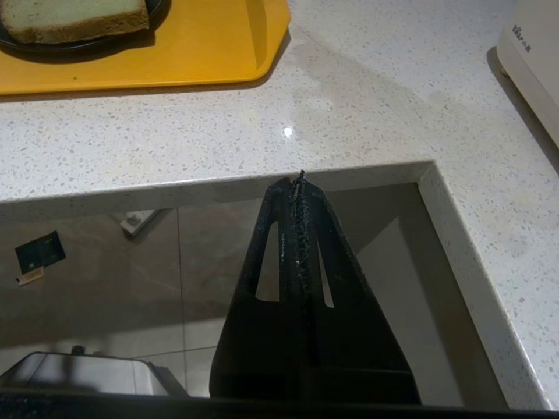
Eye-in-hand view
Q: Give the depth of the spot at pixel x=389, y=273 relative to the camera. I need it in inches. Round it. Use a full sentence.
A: The image puts the spot at pixel x=389, y=273 at a depth of 20 inches.
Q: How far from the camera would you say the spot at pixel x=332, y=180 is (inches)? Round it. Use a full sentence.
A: The range from the camera to the spot at pixel x=332, y=180 is 13 inches.
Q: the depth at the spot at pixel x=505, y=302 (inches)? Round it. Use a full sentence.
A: The spot at pixel x=505, y=302 lies at roughly 11 inches from the camera.
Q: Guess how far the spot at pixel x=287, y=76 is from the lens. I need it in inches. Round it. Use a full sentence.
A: The z-distance from the camera to the spot at pixel x=287, y=76 is 15 inches.
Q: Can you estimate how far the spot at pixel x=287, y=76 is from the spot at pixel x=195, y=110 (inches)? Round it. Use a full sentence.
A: The spot at pixel x=287, y=76 lies at a distance from the spot at pixel x=195, y=110 of about 4 inches.
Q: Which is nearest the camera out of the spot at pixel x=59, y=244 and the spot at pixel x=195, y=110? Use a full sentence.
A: Checking the spot at pixel x=59, y=244 against the spot at pixel x=195, y=110, the one with less depth is the spot at pixel x=195, y=110.
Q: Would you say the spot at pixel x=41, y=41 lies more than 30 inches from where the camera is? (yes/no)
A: no
